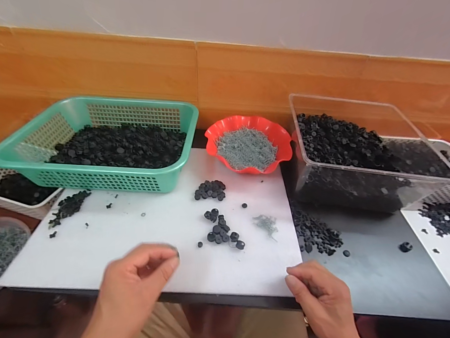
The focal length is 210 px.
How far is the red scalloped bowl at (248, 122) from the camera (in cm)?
57.1
